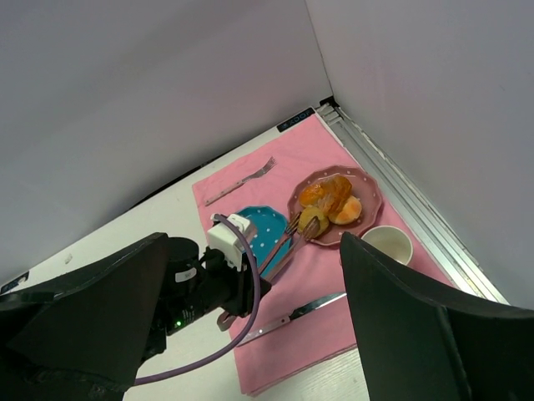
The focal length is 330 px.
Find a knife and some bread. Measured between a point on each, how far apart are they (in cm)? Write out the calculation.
Knife: pixel (323, 301), depth ≈ 59.5 cm
Bread: pixel (351, 210), depth ≈ 63.0 cm
Gap in the image plane ≈ 17.5 cm
Depth gap = 63.0 - 59.5 = 3.5 cm
Distance = sqrt(gap in the image plane^2 + depth gap^2) = sqrt(17.5^2 + 3.5^2) = 17.8 cm
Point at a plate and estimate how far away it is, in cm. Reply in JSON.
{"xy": [365, 190], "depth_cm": 67.5}
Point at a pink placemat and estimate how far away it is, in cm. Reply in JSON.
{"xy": [321, 334], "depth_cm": 56.5}
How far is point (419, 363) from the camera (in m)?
0.076
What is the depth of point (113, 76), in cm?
70.5
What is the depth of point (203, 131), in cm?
87.4
